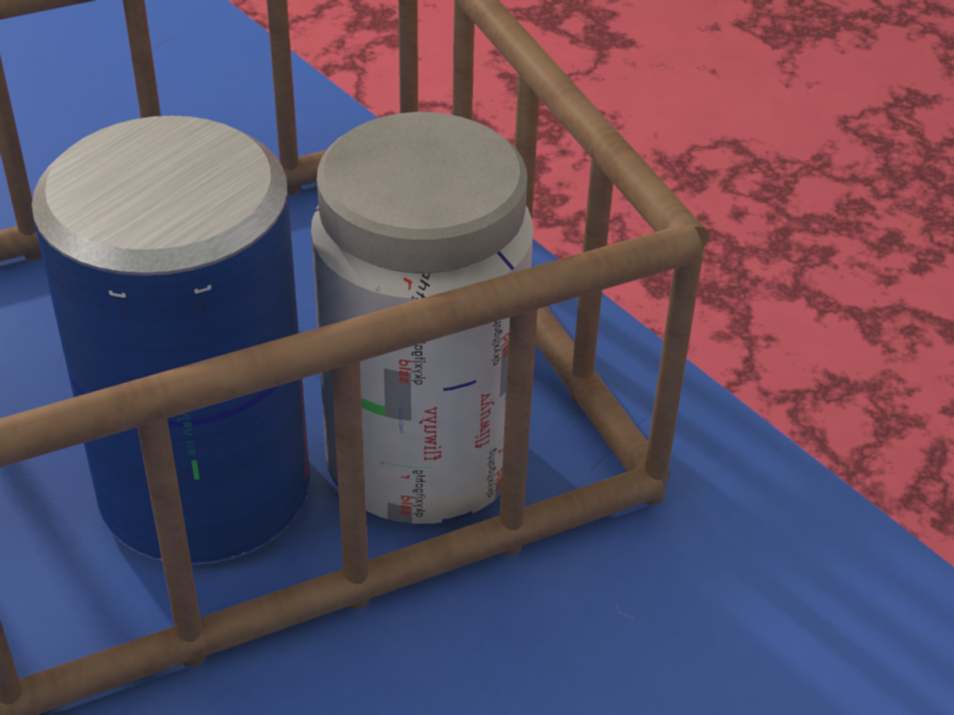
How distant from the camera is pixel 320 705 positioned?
0.425 metres

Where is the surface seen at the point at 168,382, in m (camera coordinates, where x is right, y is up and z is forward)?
(-0.073, -0.006, 0.362)

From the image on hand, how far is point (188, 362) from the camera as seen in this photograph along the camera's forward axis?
1.309 ft

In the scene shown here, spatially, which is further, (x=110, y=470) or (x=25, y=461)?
(x=25, y=461)

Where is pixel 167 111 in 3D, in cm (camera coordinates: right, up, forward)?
(-12.9, 10.2, 63.3)

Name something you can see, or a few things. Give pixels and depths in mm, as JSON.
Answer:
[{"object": "jar", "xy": [408, 245], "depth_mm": 394}]

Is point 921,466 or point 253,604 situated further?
point 921,466

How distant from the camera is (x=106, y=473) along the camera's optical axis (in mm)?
439

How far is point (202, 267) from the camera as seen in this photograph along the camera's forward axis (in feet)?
1.246

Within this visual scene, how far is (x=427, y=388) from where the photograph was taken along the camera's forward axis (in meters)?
0.426

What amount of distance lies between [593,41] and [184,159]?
1.804 m

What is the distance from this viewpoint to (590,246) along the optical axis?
0.467m

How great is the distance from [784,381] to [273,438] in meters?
1.279

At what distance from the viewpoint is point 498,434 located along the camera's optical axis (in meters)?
0.454

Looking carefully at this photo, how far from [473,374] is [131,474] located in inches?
3.97

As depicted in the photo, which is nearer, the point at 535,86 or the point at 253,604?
the point at 253,604

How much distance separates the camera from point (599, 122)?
44.4 cm
